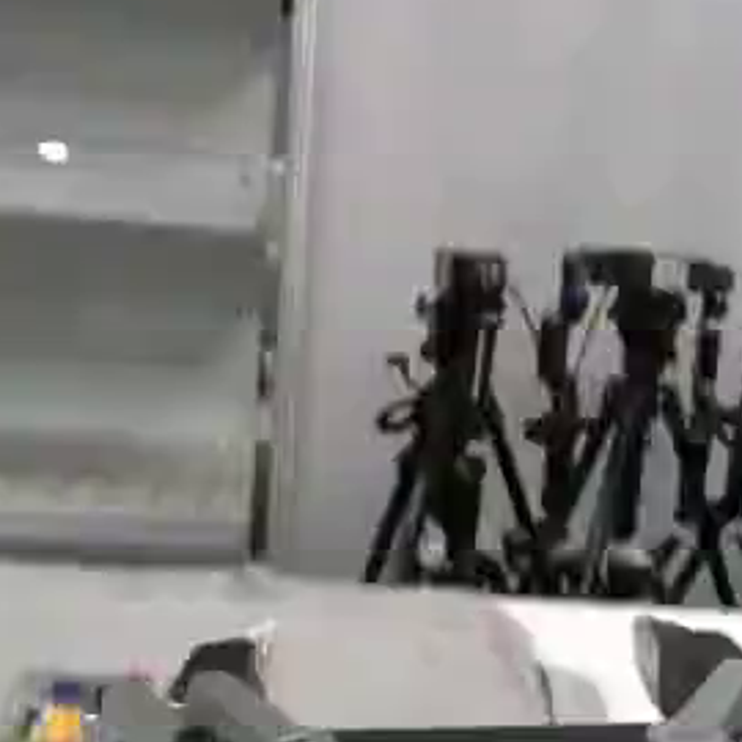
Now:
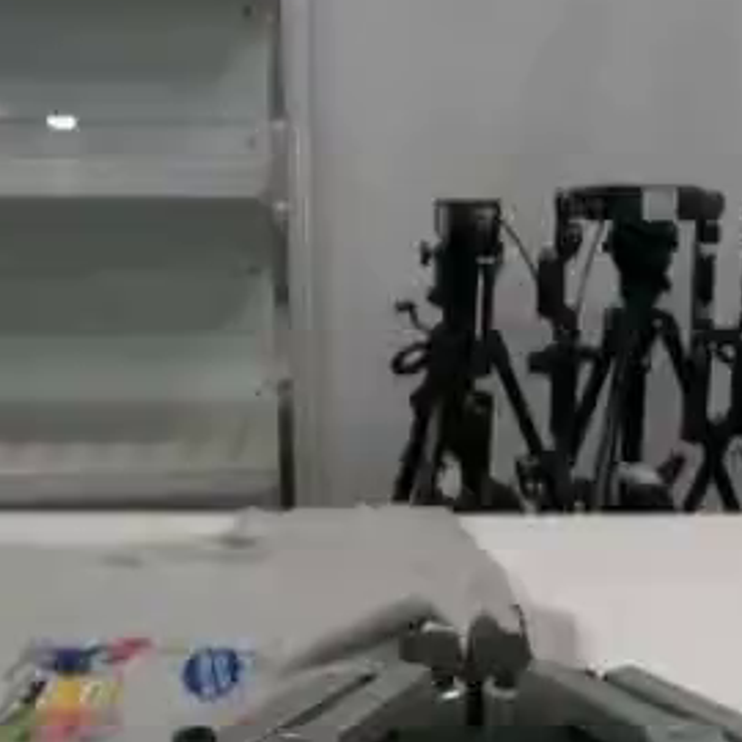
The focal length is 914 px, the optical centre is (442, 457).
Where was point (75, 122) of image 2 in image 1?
[65, 148]
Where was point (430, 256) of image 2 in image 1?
[426, 309]
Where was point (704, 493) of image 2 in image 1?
[695, 579]
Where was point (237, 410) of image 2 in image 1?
[210, 456]
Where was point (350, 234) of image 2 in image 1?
[342, 282]
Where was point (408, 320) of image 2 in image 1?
[398, 374]
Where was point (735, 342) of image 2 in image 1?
[736, 422]
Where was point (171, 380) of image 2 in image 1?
[142, 419]
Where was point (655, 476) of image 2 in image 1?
[646, 558]
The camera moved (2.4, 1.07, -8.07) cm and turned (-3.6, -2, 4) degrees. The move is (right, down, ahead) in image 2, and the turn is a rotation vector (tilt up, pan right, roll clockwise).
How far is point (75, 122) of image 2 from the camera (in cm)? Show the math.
In image 1: (65, 148)
Lens distortion: small
With the camera's turn undone = (65, 148) rotated by (3.6, 2, -4) degrees = (71, 114)
Shift in y = 114 − 122 = -8 px, too small to triangulate
Depth ≈ 140.9 cm
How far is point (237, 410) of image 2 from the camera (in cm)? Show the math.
In image 1: (210, 456)
Lens distortion: small
With the camera's turn undone = (210, 456) rotated by (3.6, 2, -4) degrees = (242, 414)
Shift in x = 242 − 237 = 5 px, too small to triangulate
Depth ≈ 142.7 cm
